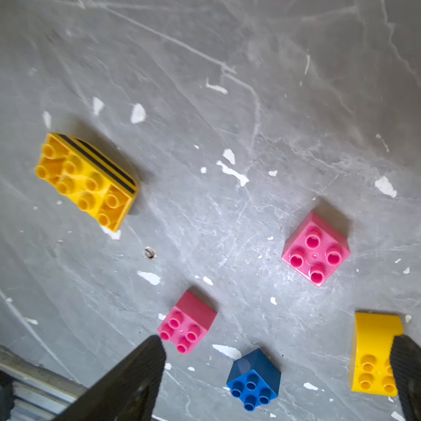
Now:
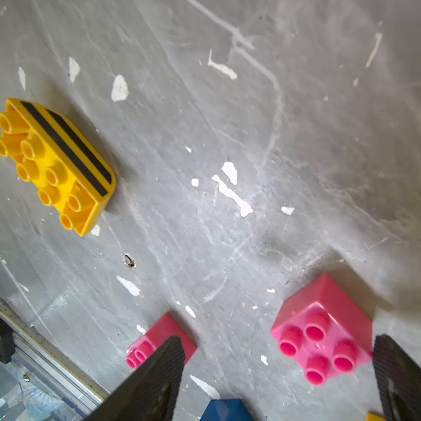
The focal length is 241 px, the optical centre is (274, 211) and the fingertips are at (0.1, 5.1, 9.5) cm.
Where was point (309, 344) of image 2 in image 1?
[310, 255]
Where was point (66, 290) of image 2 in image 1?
[83, 306]
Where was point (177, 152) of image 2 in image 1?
[188, 150]
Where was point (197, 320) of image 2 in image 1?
[215, 286]
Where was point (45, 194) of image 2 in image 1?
[85, 201]
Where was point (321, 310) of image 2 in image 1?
[314, 227]
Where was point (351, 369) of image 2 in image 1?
[340, 262]
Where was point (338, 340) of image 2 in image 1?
[328, 246]
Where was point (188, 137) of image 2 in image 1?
[196, 138]
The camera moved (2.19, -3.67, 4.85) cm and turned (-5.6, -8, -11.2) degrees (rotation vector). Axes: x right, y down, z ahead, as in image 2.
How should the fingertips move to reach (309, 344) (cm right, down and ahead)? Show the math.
Same point in image 1: (310, 255)
Lens distortion: small
Without the rotation = (310, 255) rotated by (5.6, 8, 11.2) degrees = (337, 242)
Disparity in y = 242 - 344 = -102 px
Pixels from centre = 242 - 211 = 31 px
Depth = (focal length * move down - pixels from centre * move ahead) / disparity = (241 * (-3.67) - 31 * 4.85) / (-102) = (-884.47 - 150.35) / (-102) = -1034.82 / (-102) = 10.1 cm
Right of the camera: about 1.5 cm
Down from the camera: about 5.2 cm
From the fingertips = (right, down, depth) - fingertips = (1.5, 5.2, 10.1) - (0.1, 5.1, 9.5) = (1.4, 0.1, 0.6) cm
Would the fingertips close on that exact spot? yes
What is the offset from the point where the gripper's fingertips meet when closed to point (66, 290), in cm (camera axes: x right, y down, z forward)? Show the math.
Same point in image 1: (83, 306)
Lens distortion: small
Without the rotation = (83, 306) rotated by (5.6, 8, 11.2) degrees = (126, 242)
Disparity in x = 126 - 66 = 60 px
Pixels from centre = 126 - 274 = -148 px
Depth = (focal length * move right - pixels from centre * move ahead) / disparity = (241 * 2.19 - (-148) * 4.85) / 60 = (527.79 - (-717.8)) / 60 = 1245.59 / 60 = 20.8 cm
Right of the camera: about -18.0 cm
Down from the camera: about 6.4 cm
From the fingertips = (right, down, depth) - fingertips = (-18.0, 6.4, 20.8) - (0.1, 5.1, 9.5) = (-18.1, 1.3, 11.3) cm
Would the fingertips close on that exact spot? no
